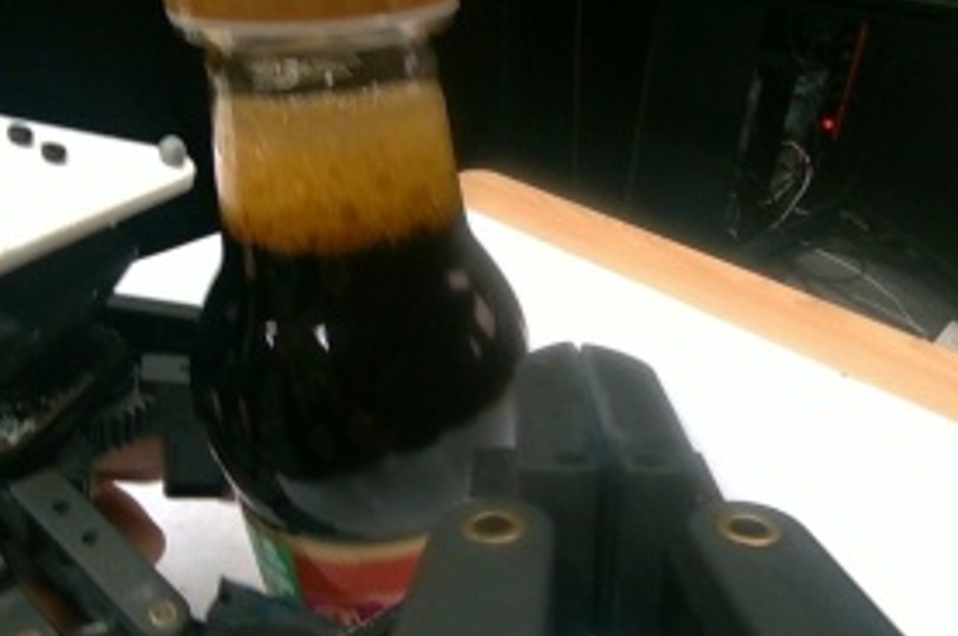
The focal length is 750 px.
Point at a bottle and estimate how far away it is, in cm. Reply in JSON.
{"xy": [357, 357], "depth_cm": 12.0}
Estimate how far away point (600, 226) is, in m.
0.581
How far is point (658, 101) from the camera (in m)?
1.388
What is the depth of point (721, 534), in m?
0.069
